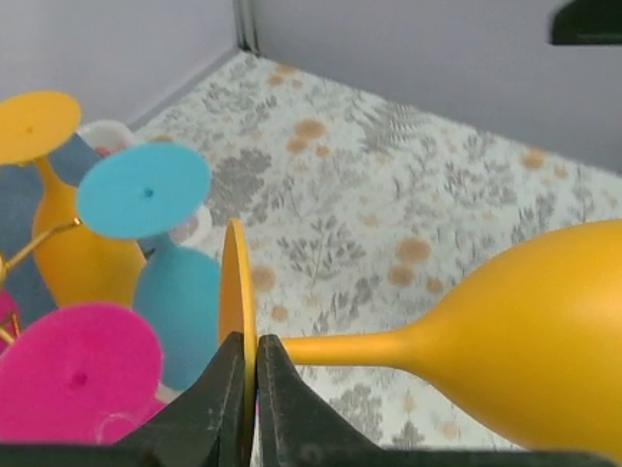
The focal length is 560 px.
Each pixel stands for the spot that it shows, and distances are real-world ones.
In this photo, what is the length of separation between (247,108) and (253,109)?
0.034ft

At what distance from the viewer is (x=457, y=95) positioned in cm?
85.5

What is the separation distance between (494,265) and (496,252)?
0.515 meters

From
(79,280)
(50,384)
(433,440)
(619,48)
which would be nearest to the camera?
(50,384)

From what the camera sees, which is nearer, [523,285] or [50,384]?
[523,285]

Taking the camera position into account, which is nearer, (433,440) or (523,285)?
(523,285)

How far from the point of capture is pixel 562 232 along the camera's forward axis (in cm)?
17.0

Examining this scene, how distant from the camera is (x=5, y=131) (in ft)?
1.132

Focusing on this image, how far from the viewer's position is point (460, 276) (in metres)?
0.637

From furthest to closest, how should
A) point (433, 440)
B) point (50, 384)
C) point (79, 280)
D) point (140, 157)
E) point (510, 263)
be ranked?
point (433, 440) > point (79, 280) > point (140, 157) > point (50, 384) > point (510, 263)

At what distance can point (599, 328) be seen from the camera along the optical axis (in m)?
0.143

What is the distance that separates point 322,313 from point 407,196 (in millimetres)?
208

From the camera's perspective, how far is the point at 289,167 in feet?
2.528

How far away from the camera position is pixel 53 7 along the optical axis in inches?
27.13

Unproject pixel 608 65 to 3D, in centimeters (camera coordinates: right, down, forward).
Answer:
(35.5, -20.0, 71.7)

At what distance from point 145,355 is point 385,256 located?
0.459m

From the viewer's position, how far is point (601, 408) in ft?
0.465

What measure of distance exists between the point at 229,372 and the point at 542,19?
74.5 cm

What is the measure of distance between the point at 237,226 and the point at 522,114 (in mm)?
743

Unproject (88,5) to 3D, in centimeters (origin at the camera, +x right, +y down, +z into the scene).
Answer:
(-29.4, -30.1, 73.1)

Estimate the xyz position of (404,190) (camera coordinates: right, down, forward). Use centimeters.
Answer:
(11.7, -5.4, 73.3)

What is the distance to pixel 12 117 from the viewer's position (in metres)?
0.356

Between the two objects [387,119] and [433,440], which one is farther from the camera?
[387,119]
